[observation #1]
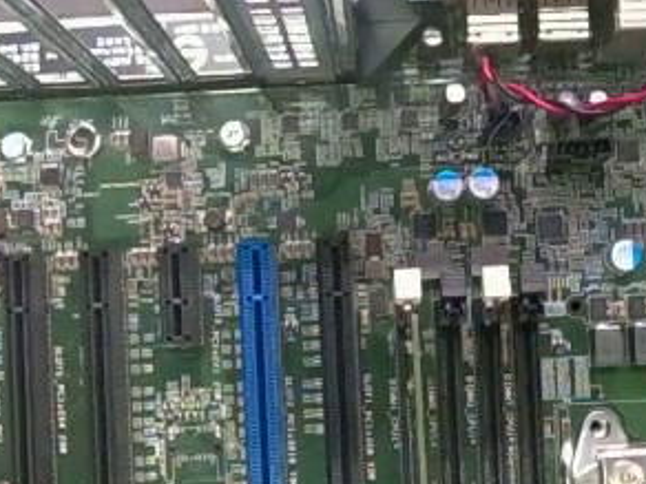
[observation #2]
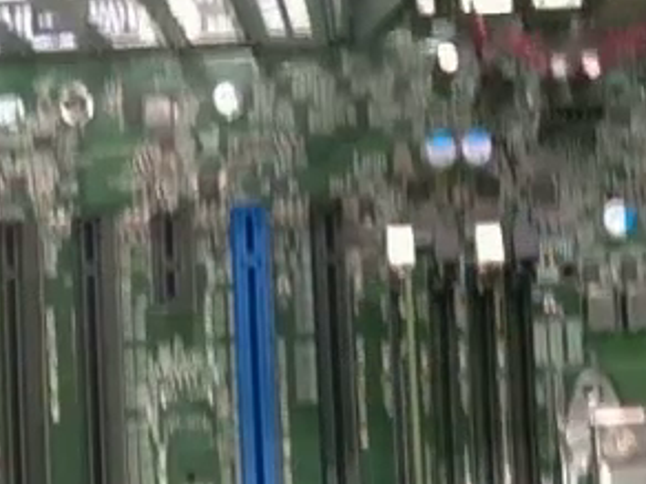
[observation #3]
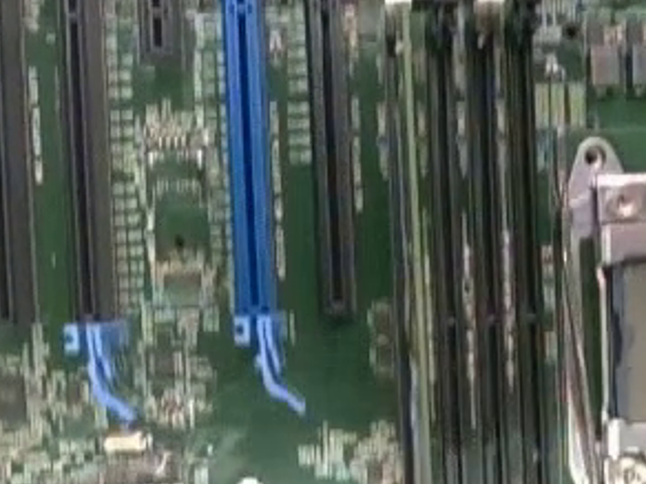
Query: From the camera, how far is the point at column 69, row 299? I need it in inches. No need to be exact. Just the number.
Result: 9
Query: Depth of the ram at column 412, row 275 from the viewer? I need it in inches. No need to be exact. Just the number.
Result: 9
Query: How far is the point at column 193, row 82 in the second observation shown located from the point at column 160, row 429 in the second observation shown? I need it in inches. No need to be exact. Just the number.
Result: 4
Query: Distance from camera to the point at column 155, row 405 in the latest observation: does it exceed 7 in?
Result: yes
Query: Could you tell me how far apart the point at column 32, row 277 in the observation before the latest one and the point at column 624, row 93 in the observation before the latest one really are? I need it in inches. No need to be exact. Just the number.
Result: 6
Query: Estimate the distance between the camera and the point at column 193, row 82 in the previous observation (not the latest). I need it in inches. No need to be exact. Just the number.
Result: 9
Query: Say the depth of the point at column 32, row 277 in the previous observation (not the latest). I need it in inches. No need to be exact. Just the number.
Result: 9
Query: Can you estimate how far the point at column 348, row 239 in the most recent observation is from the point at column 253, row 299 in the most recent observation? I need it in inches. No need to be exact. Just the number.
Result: 1
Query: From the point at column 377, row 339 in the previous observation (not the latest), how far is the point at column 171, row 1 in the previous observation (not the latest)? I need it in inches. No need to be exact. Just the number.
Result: 4
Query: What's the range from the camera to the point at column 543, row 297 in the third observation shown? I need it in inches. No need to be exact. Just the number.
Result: 9
